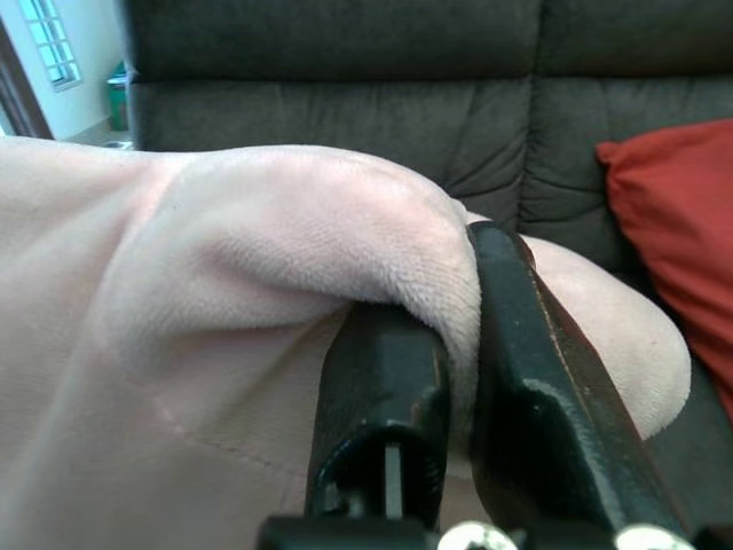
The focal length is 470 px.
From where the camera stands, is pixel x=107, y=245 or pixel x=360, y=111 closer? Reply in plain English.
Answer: Pixel x=107, y=245 is in front.
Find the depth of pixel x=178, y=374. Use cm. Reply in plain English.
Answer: The camera is 8.2 cm from pixel x=178, y=374.
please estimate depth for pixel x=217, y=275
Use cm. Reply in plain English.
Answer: I'd say 6.9 cm.
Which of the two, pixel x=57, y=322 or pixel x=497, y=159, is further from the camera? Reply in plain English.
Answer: Pixel x=497, y=159, it's more distant.
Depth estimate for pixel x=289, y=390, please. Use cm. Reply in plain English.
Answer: The camera is 8.3 cm from pixel x=289, y=390.
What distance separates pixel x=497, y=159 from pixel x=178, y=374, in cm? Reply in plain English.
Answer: About 75.7 cm.
